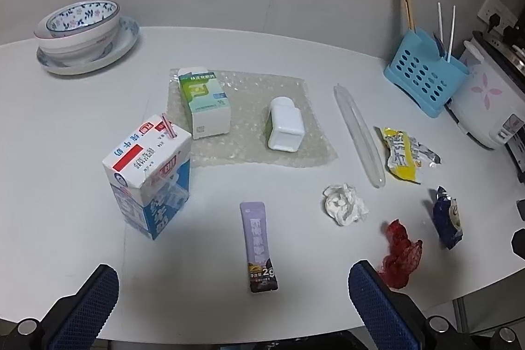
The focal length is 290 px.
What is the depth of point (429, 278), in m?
0.30
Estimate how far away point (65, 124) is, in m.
0.35
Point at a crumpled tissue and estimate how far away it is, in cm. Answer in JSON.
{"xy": [343, 203], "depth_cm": 32.4}
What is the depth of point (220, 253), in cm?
28.7
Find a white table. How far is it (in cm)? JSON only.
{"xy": [4, 173], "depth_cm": 29.2}
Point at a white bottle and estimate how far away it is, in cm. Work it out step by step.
Location: (284, 124)
Edge pixels: (271, 123), (304, 125)
Size in pixels = sqrt((304 - 271)**2 + (125 - 123)**2) = 33 px
Physical size ~ 4.1 cm
Depth = focal length * physical size / size in pixels = 290 * 4.1 / 33 = 36.0 cm
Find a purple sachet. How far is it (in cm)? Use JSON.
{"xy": [259, 253], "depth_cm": 28.8}
